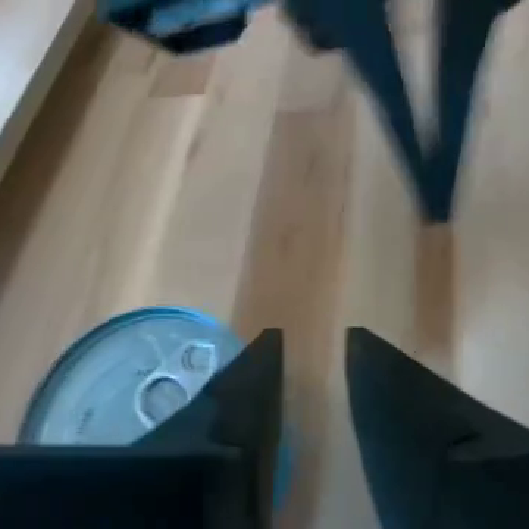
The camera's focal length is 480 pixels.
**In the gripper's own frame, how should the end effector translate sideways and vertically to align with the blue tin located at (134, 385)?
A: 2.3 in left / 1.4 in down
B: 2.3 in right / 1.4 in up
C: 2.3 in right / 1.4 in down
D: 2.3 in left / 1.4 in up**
A

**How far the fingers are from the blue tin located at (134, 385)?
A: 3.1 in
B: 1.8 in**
A

